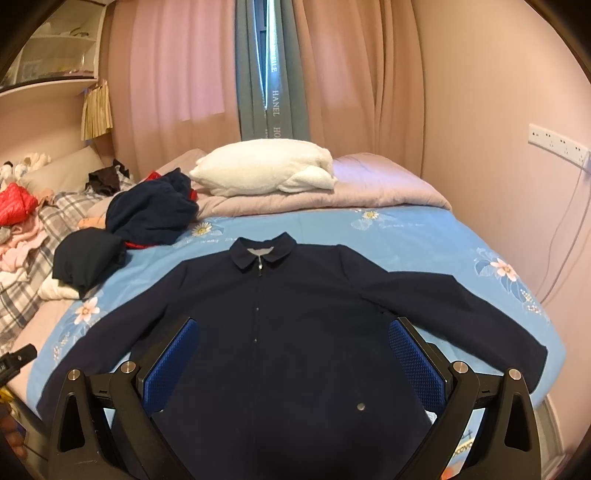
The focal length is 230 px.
[request] Is the curtains @ (265, 74) nearer than 56 centimetres to the camera or not? True or false?
[reply] false
[request] Is the spot at pixel (412, 415) nearer the camera than the spot at pixel (335, 354) is? True or false?
[reply] true
[request] which is nearer, the spot at pixel (417, 144) or the navy jacket @ (296, 332)
[reply] the navy jacket @ (296, 332)
[request] What is the distance between the camera and the spot at pixel (394, 378)?
[reply] 27.9 centimetres
[request] The spot at pixel (424, 93) from the curtains @ (265, 74), distance?
[reply] 111.9 centimetres
[request] Checking: how far is the spot at pixel (424, 93) from my camera right now?
[reply] 114.1 centimetres
[request] Along the viewing direction, how far away is the spot at pixel (212, 107)?
[reply] 118.1 centimetres
[request] Less than 40 centimetres between the lens and the spot at pixel (280, 72)? True or false?
[reply] false
